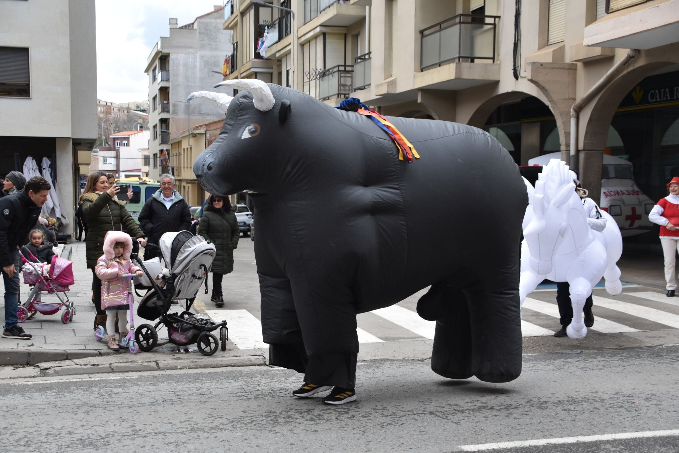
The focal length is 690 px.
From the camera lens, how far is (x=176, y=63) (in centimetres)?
5972

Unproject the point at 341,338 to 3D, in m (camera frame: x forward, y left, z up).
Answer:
(5.00, -0.01, -0.81)

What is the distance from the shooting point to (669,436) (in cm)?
475

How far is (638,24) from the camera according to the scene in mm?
11055

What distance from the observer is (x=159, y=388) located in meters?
5.99

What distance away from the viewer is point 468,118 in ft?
55.9

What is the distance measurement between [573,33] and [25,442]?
40.0ft

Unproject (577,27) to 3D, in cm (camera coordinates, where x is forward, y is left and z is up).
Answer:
(1325, -458, 382)

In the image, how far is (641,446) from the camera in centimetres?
455

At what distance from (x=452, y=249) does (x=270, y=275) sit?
4.64 feet

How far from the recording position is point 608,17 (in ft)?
40.0

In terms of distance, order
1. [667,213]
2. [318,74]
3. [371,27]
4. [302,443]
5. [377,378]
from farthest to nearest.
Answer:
[318,74] → [371,27] → [667,213] → [377,378] → [302,443]

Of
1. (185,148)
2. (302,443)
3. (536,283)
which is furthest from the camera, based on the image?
(185,148)

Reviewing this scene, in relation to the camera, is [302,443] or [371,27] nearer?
[302,443]

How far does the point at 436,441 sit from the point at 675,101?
13442 mm

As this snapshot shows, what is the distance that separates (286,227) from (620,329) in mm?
5716

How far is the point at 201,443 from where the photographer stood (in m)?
4.51

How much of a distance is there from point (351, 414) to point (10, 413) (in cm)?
256

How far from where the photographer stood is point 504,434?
4746mm

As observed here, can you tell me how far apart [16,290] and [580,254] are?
629 cm

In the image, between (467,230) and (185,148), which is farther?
(185,148)

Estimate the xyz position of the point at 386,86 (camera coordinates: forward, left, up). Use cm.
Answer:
(1856, -127, 377)

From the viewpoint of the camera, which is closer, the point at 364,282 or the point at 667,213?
the point at 364,282
